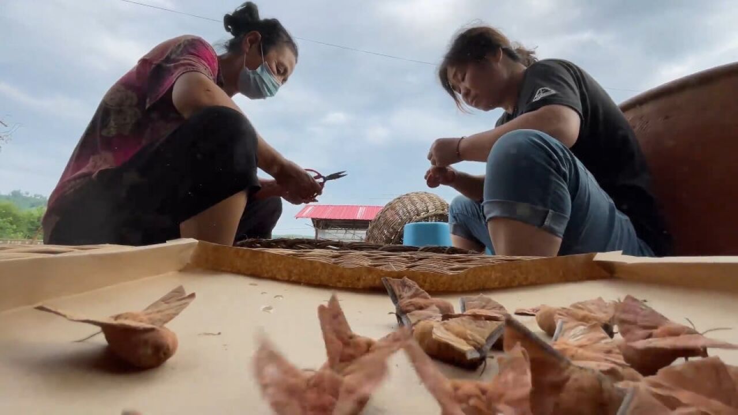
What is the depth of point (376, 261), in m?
0.382
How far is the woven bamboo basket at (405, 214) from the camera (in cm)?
158.9
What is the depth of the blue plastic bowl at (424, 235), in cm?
121.9
